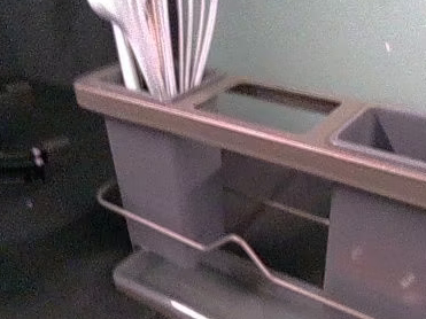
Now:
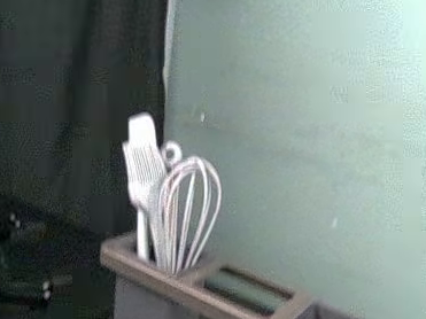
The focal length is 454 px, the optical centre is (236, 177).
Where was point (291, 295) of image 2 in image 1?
[335, 103]
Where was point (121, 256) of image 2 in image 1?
[101, 91]
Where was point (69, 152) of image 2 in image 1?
[69, 15]
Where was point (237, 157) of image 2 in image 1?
out of view
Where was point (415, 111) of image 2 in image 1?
out of view
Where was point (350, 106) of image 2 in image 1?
out of view
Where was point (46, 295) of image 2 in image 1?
[38, 162]
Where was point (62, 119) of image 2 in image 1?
out of view
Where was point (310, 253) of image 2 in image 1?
[360, 87]
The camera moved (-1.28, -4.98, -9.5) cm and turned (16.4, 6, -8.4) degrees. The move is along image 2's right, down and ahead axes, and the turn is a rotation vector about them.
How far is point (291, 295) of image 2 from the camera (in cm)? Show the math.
Match in image 1: (335, 103)
Lens distortion: small
Without the rotation = (335, 103) rotated by (-16.4, -6, 8.4) degrees = (286, 245)
Disparity in y = 245 - 295 = -50 px
Pixels from centre = 245 - 177 = 68 px
Depth = (focal length * move down - pixels from centre * move ahead) / disparity = (454 * (-4.98) - 68 * (-9.5)) / (-50) = (-2260.92 - (-646)) / (-50) = -1614.92 / (-50) = 32.3 cm
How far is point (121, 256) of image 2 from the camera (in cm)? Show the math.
Match in image 1: (101, 91)
Lens distortion: small
Without the rotation = (101, 91) rotated by (-16.4, -6, 8.4) degrees = (55, 198)
Disparity in x = 55 - 121 = -66 px
Pixels from centre = 55 - 236 = -181 px
Depth = (focal length * move right - pixels from centre * move ahead) / disparity = (454 * (-1.28) - (-181) * (-9.5)) / (-66) = (-581.12 - 1719.5) / (-66) = -2300.62 / (-66) = 34.9 cm
